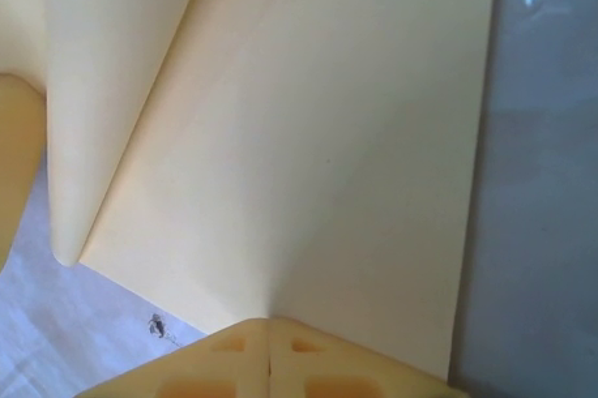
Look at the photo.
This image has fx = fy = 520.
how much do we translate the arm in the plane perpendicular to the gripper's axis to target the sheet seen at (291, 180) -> Needs 0.1 in to the right and 1.4 in up to point at the sheet seen at (291, 180).
